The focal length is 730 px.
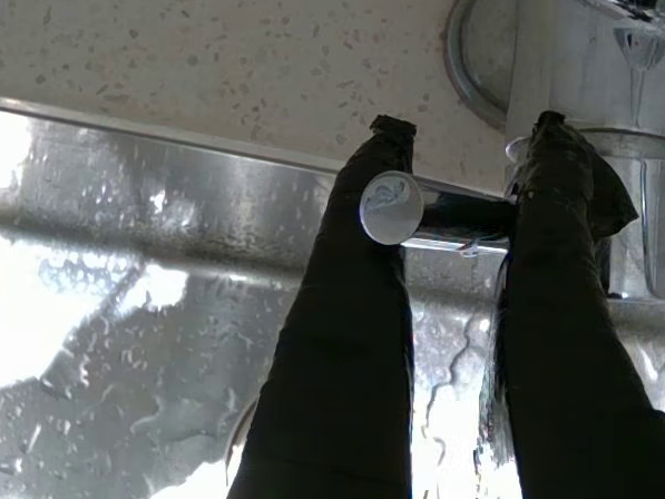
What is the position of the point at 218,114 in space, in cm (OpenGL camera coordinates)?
(-3.1, 3.8, -20.2)

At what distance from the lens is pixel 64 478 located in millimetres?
379

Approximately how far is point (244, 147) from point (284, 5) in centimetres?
4.2

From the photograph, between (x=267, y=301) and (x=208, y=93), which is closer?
(x=208, y=93)

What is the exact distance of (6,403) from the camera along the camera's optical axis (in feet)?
1.23

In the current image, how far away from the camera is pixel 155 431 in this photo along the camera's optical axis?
386 mm

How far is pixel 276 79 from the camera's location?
203 millimetres

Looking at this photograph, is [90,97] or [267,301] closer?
[90,97]

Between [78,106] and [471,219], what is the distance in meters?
0.13

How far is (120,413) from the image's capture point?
38.4 cm

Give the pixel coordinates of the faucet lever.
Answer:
(430, 217)

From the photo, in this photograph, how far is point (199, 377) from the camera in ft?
1.28

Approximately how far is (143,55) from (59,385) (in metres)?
0.23

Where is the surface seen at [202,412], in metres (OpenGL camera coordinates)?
(-0.068, -0.085, -0.389)

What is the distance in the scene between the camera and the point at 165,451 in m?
0.39

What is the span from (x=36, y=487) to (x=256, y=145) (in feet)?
0.85

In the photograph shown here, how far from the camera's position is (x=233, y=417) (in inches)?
15.41
